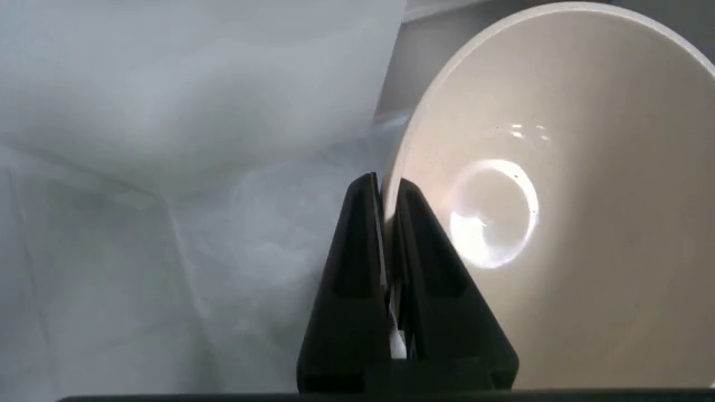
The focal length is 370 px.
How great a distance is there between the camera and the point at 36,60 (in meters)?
0.260

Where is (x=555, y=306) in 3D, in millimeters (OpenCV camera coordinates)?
(95, 48, 174)

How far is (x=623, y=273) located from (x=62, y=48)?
0.372 m

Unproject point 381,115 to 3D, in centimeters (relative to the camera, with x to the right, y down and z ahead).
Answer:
(5.0, -18.2, 73.6)

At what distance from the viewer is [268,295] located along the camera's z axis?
30.54 inches

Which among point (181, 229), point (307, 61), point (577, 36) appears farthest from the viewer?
point (181, 229)

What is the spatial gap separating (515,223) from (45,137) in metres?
0.426

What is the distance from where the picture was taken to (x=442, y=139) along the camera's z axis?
0.525ft

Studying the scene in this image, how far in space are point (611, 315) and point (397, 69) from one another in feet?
2.194

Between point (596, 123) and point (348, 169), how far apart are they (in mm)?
674

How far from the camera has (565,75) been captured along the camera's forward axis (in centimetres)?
15.1

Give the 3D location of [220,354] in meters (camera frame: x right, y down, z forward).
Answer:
(-0.281, 0.307, 0.749)

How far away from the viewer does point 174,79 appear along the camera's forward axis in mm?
337

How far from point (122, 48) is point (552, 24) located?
29.5cm

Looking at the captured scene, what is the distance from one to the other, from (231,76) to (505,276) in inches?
12.51

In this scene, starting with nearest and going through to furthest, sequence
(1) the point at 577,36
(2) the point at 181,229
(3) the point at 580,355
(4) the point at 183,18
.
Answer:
1. (1) the point at 577,36
2. (3) the point at 580,355
3. (4) the point at 183,18
4. (2) the point at 181,229

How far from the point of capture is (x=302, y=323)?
77.7cm

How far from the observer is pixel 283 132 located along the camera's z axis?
564 millimetres

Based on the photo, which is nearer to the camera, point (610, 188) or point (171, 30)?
point (610, 188)

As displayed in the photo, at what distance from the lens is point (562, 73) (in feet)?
0.494

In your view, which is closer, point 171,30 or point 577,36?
point 577,36

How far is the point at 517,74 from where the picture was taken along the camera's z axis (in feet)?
0.492

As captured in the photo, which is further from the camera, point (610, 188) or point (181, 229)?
point (181, 229)
